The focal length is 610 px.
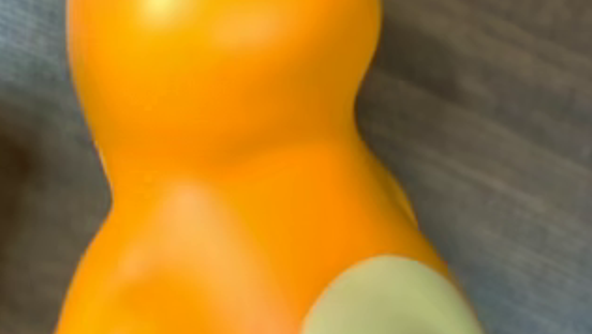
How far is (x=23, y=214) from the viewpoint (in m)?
0.158

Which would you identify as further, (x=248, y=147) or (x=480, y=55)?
(x=480, y=55)

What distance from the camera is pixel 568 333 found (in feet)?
0.552

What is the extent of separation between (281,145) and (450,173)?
0.076 metres

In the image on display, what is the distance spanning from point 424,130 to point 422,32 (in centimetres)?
2.5

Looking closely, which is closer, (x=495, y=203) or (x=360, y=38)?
(x=360, y=38)

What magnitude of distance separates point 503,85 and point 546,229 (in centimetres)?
4.0

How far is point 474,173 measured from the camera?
6.50 inches

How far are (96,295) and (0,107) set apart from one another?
2.93 inches

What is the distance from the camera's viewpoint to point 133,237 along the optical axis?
10.7cm

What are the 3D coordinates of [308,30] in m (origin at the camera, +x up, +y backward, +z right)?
(0.021, -0.097, 0.002)

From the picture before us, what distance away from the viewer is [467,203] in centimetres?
16.5

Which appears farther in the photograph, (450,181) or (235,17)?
(450,181)

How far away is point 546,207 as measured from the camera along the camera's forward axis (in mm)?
167

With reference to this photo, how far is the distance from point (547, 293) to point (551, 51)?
0.063m

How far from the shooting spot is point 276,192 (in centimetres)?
10.1

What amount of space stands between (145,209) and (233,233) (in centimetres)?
1.8

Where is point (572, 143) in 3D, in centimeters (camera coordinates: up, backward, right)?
(0.6, -16.7, 7.2)

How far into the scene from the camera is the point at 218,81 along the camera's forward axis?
94mm

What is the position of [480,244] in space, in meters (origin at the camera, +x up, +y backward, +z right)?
(-0.021, -0.166, 0.048)

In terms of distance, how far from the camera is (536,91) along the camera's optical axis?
165mm
